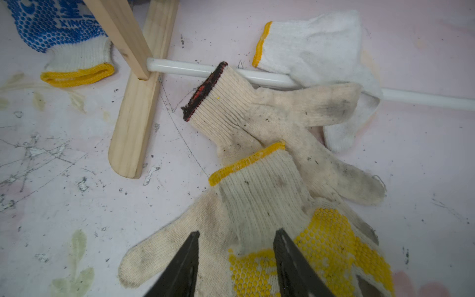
In which direction and by how much should the end effector translate sideways to align with the blue-dotted glove seen at (59,28)? Tell me briefly.

About 21.2 centimetres to the left, I think.

Tool tip moves 2 centimetres along its heading. Still short of the yellow-dotted glove seen at (256,206) afterwards?

yes

Which gripper-frame move puts the fingers right at the black-cuffed cream glove seen at (282,123)? Use a full sentence.

Go 4.2 centimetres to the right, 3.6 centimetres up and 8.3 centimetres forward.

The white glove seen at (313,44) - up or down from the gripper axis in the wrist image? Tell me briefly.

Up, in the camera frame.

Relative to the gripper, how far over to the left or right is the white glove seen at (313,44)? Tell me briefly.

It's 8.1 centimetres to the right.

Give the along-axis distance from the fingertip plane to the blue-dotted glove seen at (59,28). Tell me briefly.

Estimated 17.1 centimetres.

How far should you strafe to line up with the yellow-dotted glove seen at (256,206)? Tell me briefly.

That's 1.6 centimetres to the right.

How far does the hand have to reach forward to get level with the white glove seen at (313,44)? Tell me briefly.

13.9 centimetres from the fingertips.

